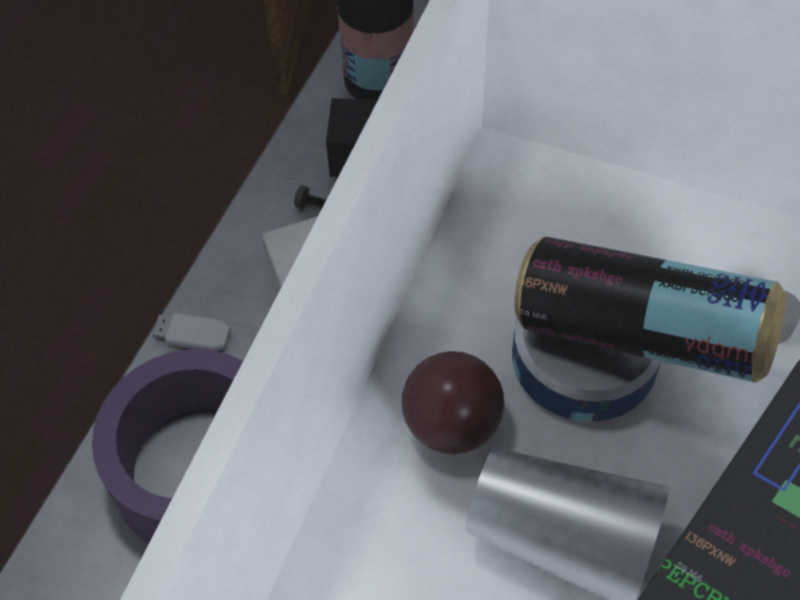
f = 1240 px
The camera sees the can @ (651, 307) at a depth of 63.4 centimeters.
In camera coordinates, the plug @ (192, 332) has a depth of 74.0 centimeters.
By my estimate, the cup @ (569, 520) is 61.5 centimeters from the camera.
